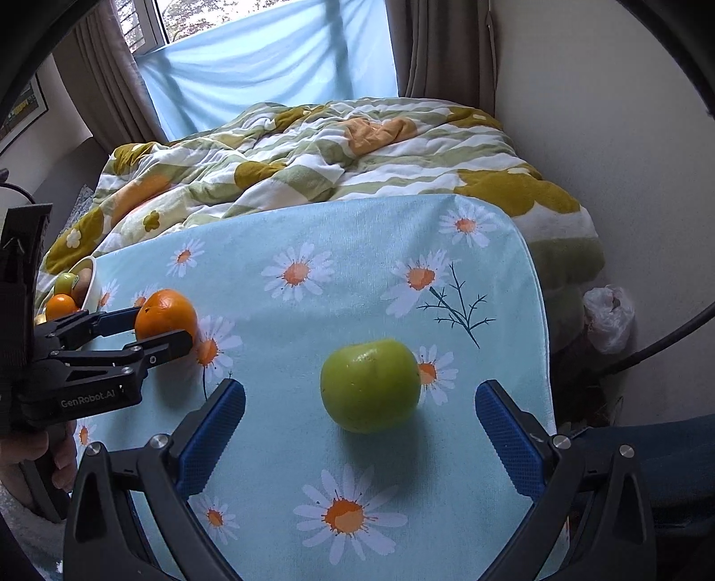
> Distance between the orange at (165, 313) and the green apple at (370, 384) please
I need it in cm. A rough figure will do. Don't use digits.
fifteen centimetres
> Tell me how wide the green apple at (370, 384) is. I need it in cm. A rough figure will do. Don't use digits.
five centimetres
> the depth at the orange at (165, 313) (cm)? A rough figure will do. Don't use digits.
sixteen centimetres
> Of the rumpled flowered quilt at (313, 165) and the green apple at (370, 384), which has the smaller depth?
the green apple
